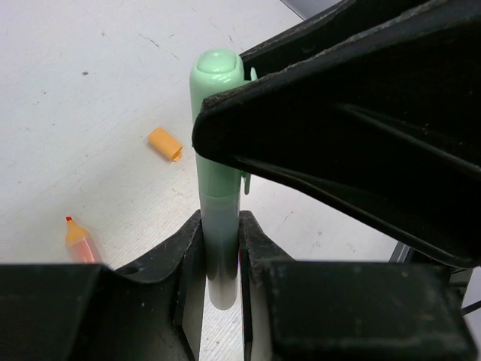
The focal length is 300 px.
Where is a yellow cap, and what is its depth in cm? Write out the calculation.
Position in the image: (161, 139)
Endpoints: (152, 132), (180, 155)
Size in pixels = √((180 - 152)² + (155 - 132)²) = 36 px
Real size ≈ 4.5 cm
Depth = focal length · real size / size in pixels = 300 · 4.5 / 36 = 37.5 cm
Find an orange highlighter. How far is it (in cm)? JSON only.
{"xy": [83, 250], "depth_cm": 29.8}
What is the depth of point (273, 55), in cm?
8.6
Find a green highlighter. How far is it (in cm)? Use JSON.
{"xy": [218, 71], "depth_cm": 7.7}
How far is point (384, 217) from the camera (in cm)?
7.5
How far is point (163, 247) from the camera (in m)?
0.10
